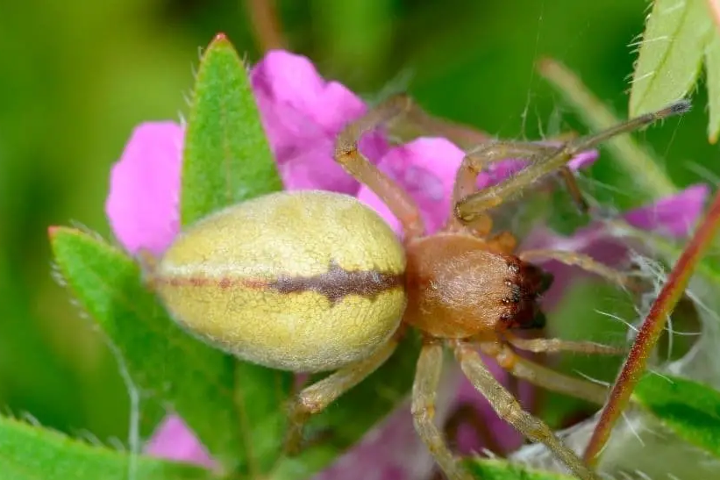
How far back from the lens is the red stem at pixel [673, 293] (mm)? Return JSON.
Answer:
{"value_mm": 42}
need distance the pink flower at pixel [313, 168] to the red stem at pixel [673, 293]
Measure in mm. Return JSON.
Answer:
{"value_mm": 15}
depth of the spider at pixel [391, 288]
Measure in mm. Return JSON.
Answer:
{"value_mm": 51}
